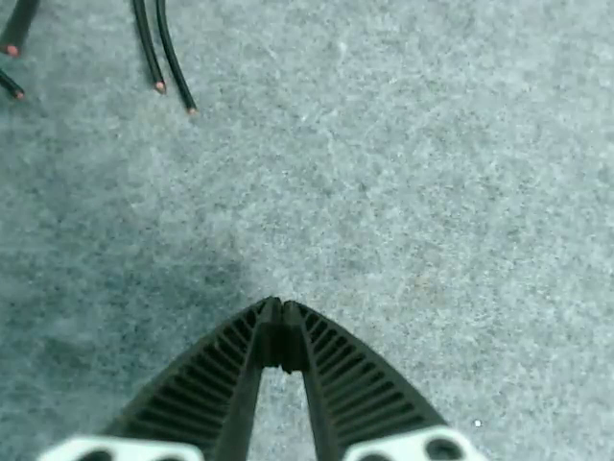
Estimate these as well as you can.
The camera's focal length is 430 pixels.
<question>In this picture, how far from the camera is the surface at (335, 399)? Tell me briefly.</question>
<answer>Close to 8.9cm.</answer>
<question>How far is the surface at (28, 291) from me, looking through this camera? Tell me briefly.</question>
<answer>Somewhere near 13.6cm.</answer>
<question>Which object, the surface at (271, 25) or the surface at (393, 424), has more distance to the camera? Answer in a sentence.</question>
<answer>It would be the surface at (271, 25).</answer>
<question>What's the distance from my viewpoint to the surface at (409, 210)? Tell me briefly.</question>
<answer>Roughly 16.6cm.</answer>
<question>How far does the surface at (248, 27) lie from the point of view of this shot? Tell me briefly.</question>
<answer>Approximately 17.2cm.</answer>
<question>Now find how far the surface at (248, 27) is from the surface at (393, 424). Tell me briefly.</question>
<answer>About 15.4cm.</answer>
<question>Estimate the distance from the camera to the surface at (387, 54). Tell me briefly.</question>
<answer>About 18.2cm.</answer>
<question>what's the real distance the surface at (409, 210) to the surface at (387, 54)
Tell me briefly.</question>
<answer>Straight line: 6.9cm.</answer>
